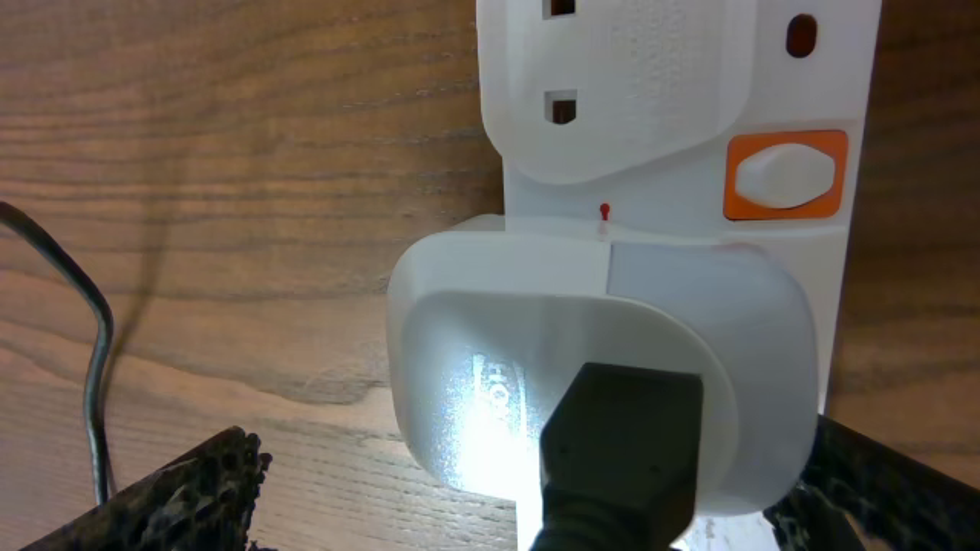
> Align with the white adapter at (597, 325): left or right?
Pretty sure it's right.
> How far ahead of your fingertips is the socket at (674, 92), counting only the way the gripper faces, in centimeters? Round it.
Around 2 centimeters to go.
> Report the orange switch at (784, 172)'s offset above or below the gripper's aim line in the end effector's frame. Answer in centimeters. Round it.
Go 5 centimeters up.
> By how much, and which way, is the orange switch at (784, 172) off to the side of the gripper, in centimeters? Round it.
Best guess: 5 centimeters to the right.
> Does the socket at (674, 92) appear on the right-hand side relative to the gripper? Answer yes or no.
Yes
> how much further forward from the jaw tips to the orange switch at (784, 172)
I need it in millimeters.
15 millimeters ahead.
